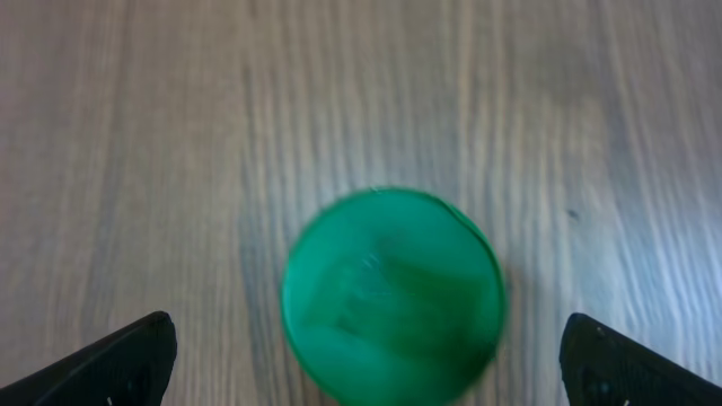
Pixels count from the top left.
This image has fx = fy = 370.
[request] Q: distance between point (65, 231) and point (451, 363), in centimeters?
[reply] Approximately 24.8 centimeters.
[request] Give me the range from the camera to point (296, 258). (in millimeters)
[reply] It's 111 millimeters away.
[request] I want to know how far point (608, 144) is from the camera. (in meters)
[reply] It's about 0.178 meters away.
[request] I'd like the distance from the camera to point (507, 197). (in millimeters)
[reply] 183 millimeters from the camera.
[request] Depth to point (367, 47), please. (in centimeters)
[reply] Its depth is about 20.6 centimeters.
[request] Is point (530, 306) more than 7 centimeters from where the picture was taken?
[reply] Yes.
